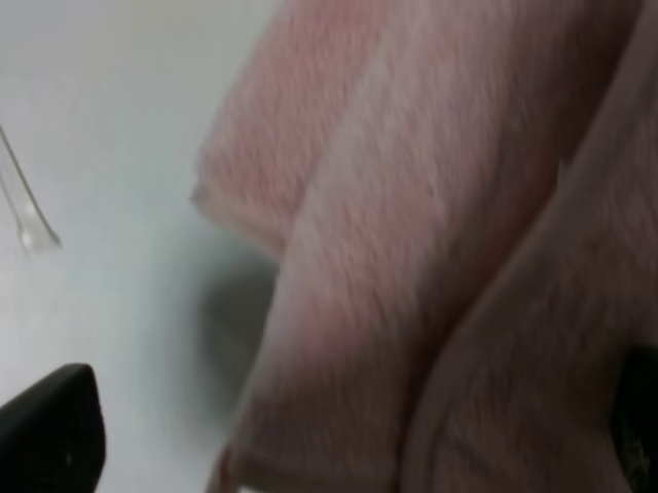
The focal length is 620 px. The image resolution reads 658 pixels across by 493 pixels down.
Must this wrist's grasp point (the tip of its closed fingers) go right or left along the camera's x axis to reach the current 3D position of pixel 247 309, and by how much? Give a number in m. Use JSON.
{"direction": "left", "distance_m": 0.024}

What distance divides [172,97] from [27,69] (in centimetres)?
3.1

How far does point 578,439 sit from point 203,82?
104mm

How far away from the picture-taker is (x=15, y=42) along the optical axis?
136 millimetres

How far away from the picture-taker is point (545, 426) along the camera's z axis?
0.354 feet

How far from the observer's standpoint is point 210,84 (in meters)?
0.138

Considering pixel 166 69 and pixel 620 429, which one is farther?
pixel 166 69

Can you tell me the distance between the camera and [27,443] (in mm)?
84

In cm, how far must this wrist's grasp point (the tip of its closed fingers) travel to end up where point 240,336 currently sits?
3.6

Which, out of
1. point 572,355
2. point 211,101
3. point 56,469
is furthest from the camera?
point 211,101

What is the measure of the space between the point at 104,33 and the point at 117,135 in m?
0.022

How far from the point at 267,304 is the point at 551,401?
0.066 meters

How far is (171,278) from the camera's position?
0.478 ft

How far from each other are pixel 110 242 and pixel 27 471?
0.225 ft

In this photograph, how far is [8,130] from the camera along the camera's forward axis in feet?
0.453

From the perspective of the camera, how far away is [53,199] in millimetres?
141

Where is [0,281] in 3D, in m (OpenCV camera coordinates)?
(-0.075, 0.007, 0.142)

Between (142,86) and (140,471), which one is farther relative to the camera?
(142,86)

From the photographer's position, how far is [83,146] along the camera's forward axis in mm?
140

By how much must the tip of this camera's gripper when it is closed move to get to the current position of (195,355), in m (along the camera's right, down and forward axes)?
(-0.036, -0.005, 0.024)

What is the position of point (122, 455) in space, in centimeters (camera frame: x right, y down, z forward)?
(-3.4, 3.3, 10.2)

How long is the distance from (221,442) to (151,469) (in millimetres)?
39

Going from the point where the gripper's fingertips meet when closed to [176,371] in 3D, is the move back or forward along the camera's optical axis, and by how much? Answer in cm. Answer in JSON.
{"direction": "forward", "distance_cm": 2.4}

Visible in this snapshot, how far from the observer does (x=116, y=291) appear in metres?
0.145

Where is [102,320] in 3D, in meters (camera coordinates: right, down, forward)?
(-0.054, 0.016, 0.145)

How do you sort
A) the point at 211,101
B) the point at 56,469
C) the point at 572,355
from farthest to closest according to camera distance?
the point at 211,101 > the point at 572,355 > the point at 56,469

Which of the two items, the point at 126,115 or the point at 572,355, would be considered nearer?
the point at 572,355
